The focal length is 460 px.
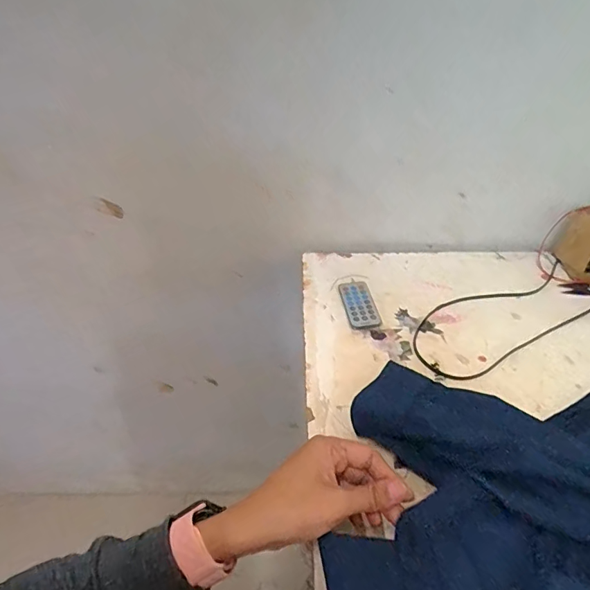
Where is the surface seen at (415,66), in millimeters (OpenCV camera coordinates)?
(137, -261, 520)

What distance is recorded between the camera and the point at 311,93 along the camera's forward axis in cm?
49.6

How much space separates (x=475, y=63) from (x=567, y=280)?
0.318m

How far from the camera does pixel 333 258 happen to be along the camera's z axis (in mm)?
676

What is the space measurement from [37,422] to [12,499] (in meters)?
0.265

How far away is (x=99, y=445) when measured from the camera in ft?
3.778

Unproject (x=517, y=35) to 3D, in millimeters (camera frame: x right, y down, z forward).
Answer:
(256, -298, 524)

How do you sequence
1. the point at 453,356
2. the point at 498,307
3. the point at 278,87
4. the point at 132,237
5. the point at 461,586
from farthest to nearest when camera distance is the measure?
the point at 132,237, the point at 498,307, the point at 453,356, the point at 278,87, the point at 461,586

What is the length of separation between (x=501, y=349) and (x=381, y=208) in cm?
25.3

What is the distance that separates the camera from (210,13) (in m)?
0.338

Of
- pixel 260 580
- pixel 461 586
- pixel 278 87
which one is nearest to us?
pixel 461 586

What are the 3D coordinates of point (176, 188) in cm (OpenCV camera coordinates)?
(-16.4, -14.8, 63.2)

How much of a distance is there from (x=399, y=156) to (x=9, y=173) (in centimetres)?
48.7

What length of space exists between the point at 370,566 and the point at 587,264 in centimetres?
50.9

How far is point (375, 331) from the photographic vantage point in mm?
569

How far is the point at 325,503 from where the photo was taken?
33.4 centimetres

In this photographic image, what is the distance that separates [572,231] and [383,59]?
1.171ft

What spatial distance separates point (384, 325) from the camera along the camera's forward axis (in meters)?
0.574

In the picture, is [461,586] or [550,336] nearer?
[461,586]

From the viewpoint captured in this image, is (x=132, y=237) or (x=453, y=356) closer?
(x=453, y=356)

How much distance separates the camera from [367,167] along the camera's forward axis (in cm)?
60.9

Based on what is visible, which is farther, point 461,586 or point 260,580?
point 260,580

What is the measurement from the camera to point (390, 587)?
0.335 m
